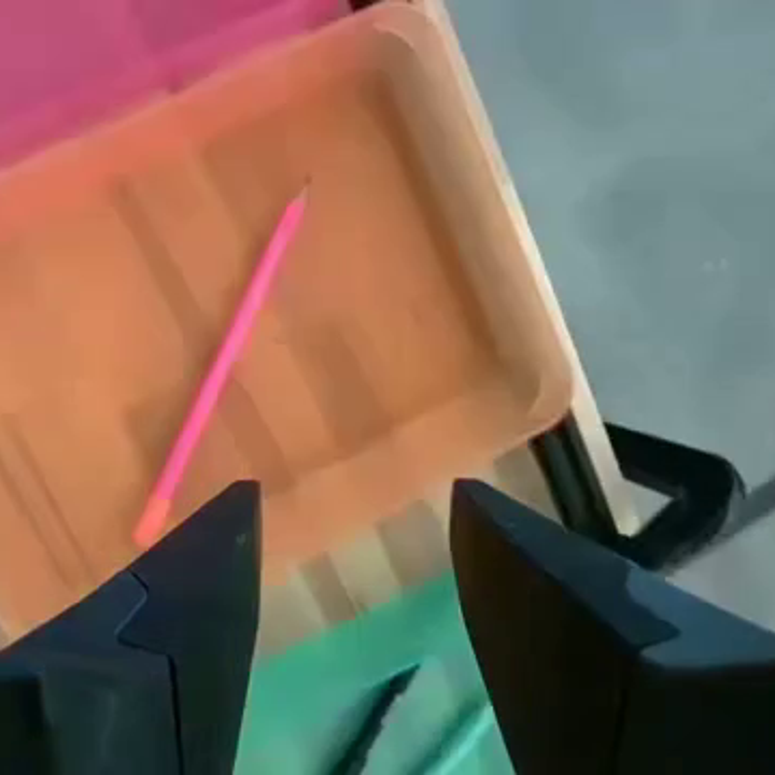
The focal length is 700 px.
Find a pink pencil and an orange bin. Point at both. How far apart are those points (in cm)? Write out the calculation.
Pink pencil: at (203, 407), depth ≈ 33.2 cm
Orange bin: at (20, 313), depth ≈ 31.4 cm
Offset in the image plane ≈ 9.1 cm
Depth offset = 33.2 − 31.4 = 1.8 cm
Distance = √(offset in the image plane² + depth offset²) = √(9.1² + 1.8²) = 9.3 cm
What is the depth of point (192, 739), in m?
0.06
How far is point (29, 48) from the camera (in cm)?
30.3
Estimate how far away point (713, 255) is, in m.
1.39
